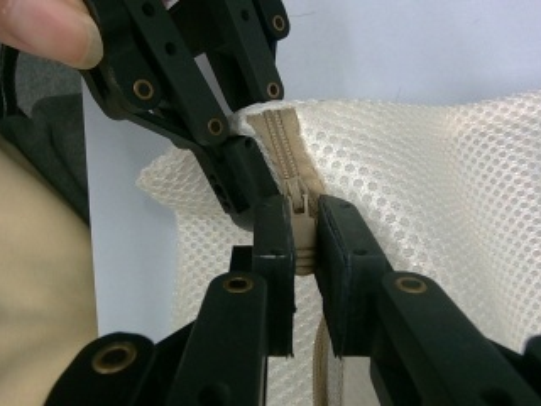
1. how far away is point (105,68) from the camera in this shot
Approximately 4 inches
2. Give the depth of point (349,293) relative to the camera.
Approximately 3 inches
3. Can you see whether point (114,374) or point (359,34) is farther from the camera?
Point (359,34)
